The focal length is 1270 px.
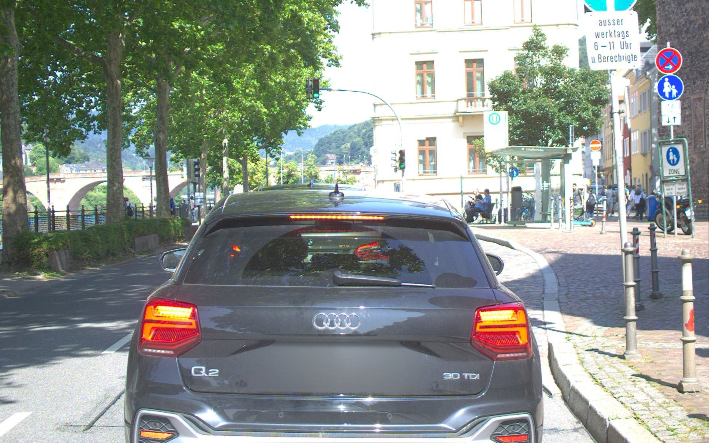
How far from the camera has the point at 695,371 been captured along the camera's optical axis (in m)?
8.34

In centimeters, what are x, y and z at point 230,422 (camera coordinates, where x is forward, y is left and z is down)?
(486, 47, 78)

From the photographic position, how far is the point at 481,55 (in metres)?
68.5

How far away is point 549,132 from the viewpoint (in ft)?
142

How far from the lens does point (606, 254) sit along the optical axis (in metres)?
23.6

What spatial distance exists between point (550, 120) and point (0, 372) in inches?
1334

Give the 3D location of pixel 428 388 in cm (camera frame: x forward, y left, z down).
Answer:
(509, -31, 69)

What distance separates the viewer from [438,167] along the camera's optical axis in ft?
227

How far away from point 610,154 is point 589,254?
4506cm

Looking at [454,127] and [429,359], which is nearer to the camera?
[429,359]

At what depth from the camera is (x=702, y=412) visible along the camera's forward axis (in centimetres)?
756

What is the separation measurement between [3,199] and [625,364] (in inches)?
957

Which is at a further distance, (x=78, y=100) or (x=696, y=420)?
(x=78, y=100)

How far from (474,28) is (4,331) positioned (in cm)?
5585

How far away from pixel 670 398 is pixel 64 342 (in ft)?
23.5

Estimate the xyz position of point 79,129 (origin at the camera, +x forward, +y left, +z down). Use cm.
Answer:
(4935, 1061, -341)

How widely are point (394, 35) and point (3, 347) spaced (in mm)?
57449

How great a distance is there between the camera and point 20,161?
89.8ft

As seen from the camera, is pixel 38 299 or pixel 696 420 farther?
pixel 38 299

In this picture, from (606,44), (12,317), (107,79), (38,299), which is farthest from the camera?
(107,79)

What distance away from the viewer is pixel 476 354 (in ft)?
16.2

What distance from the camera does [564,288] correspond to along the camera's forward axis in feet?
57.1

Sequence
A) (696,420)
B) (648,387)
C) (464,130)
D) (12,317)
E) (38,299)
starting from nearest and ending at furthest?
(696,420) → (648,387) → (12,317) → (38,299) → (464,130)
